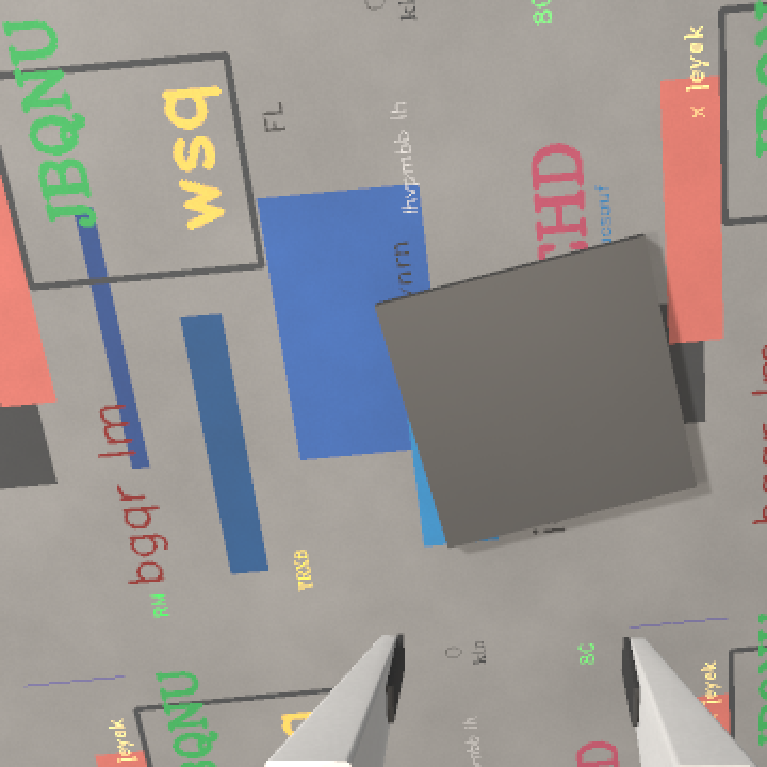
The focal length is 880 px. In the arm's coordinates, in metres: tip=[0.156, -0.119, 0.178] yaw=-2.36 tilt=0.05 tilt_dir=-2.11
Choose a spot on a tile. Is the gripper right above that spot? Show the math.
Tile: at (540, 390)
Where the gripper would land: (495, 436)
Gap right in the picture: about 0.013 m
Gap up in the picture: about 0.014 m
Picture right, in the arm's axes = (cos(yaw), sin(yaw)) = (cos(-2.36), sin(-2.36)) = (-0.710, -0.704)
Picture up, in the arm's axes = (-sin(yaw), cos(yaw)) = (0.704, -0.710)
Move = gap right * picture right + gap up * picture up = 0.013 * (-0.710, -0.704) + 0.014 * (0.704, -0.710) = (0.001, -0.019) m
Target = tip + move = (0.156, -0.119) + (0.001, -0.019) = (0.157, -0.138) m
Length of the move = sqrt(0.001^2 + (-0.019)^2) = 0.019 m
Lined up (within 0.02 m)? 0.019 < 0.02, so yes
